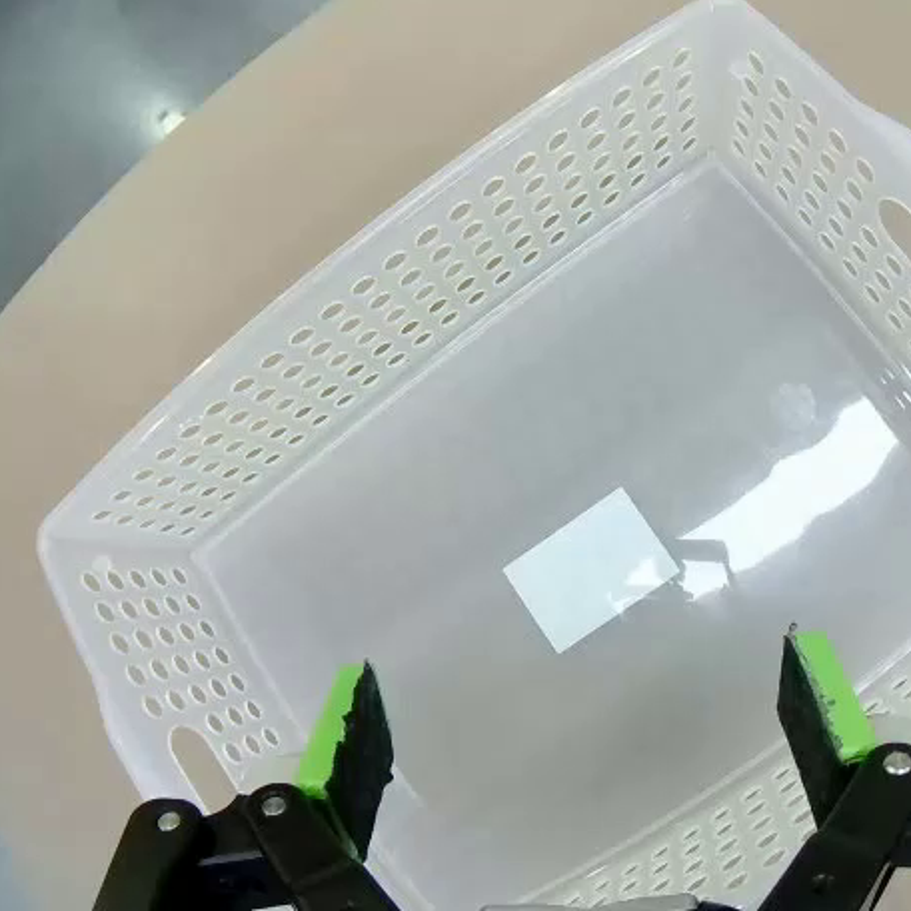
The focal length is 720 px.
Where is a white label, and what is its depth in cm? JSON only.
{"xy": [590, 570], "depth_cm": 24.4}
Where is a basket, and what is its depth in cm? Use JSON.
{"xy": [518, 214], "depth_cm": 22.0}
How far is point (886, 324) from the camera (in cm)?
23.8
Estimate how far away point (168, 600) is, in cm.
23.3
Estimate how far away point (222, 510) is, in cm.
24.8
